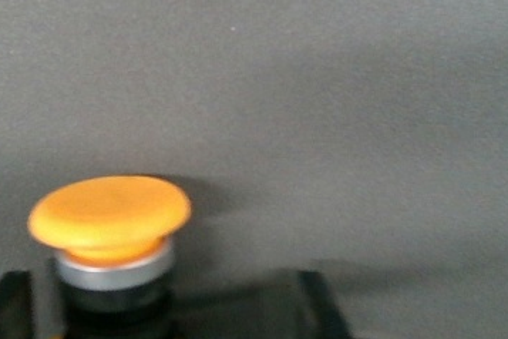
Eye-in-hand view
### Would the orange-yellow button located at (107, 220) make it through a 7 cm-wide passage?
Yes

### Depth of the orange-yellow button located at (107, 220) from the viewer? Reply in plain English.
In camera coordinates, the orange-yellow button located at (107, 220) has a depth of 13.0 cm.

